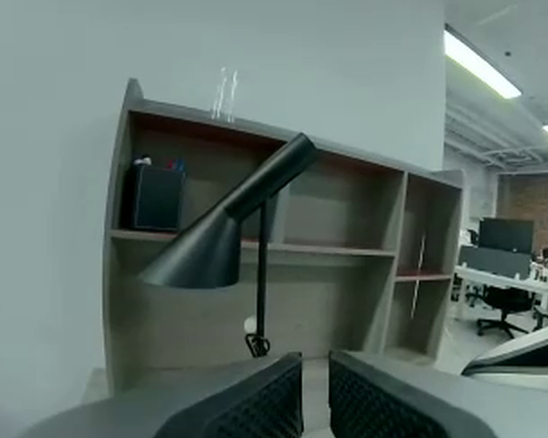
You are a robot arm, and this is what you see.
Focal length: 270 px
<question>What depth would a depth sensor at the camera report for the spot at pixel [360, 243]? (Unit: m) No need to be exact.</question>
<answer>about 0.74 m</answer>
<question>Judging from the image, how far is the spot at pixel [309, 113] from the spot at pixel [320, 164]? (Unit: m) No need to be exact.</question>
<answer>about 0.14 m</answer>
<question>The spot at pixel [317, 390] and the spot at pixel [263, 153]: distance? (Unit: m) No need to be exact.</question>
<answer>about 0.58 m</answer>
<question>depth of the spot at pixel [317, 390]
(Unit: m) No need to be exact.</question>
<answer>about 0.58 m</answer>
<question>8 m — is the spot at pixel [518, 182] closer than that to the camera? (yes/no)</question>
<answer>yes</answer>
